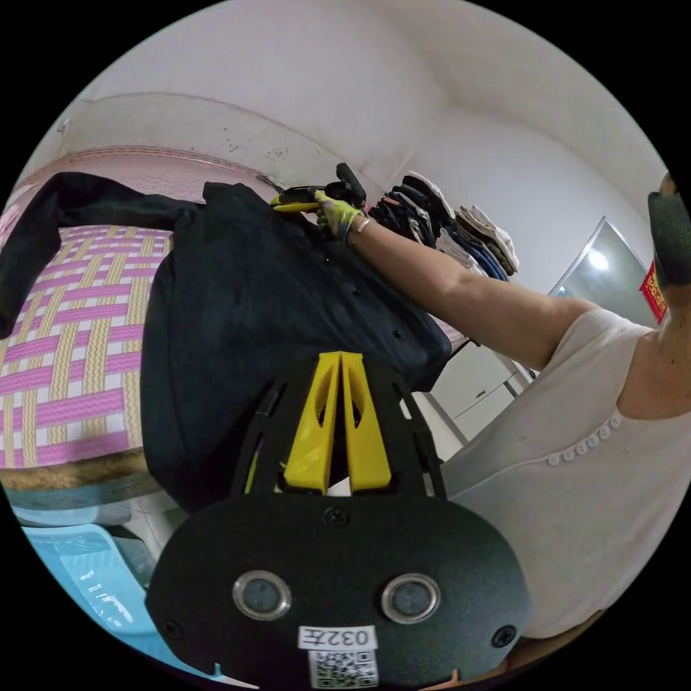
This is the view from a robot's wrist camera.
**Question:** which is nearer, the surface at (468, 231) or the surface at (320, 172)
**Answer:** The surface at (468, 231)

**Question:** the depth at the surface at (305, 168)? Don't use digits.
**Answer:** One hundred thirty-three centimetres

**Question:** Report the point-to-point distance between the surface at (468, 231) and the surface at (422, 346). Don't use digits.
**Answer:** Fifty-nine centimetres

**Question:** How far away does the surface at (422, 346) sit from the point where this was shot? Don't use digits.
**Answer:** Thirty-one centimetres

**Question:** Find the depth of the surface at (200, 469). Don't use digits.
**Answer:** Eight centimetres

